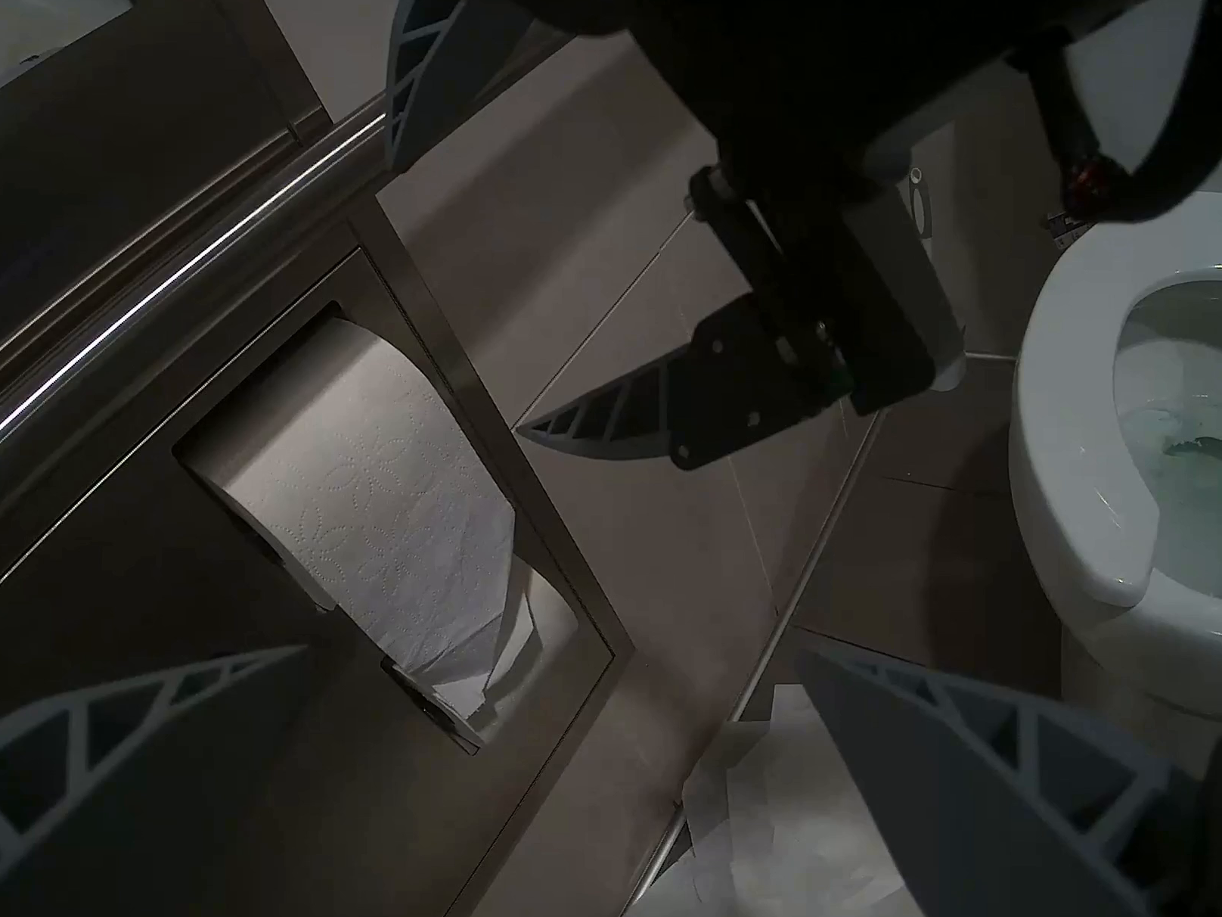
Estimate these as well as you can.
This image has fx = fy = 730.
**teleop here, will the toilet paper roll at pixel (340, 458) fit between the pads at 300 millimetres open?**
Yes

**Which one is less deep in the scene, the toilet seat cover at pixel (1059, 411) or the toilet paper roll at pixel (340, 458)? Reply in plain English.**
When the toilet seat cover at pixel (1059, 411) and the toilet paper roll at pixel (340, 458) are compared by distance to the camera, the closer is the toilet paper roll.

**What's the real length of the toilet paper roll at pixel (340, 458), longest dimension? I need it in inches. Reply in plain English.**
Based on the photo, the length of the toilet paper roll at pixel (340, 458) is estimated at 8.5 inches.

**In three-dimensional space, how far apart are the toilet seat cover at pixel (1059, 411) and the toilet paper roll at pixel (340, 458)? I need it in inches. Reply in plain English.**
Straight-line distance, the toilet seat cover at pixel (1059, 411) to the toilet paper roll at pixel (340, 458): 21.4 inches.

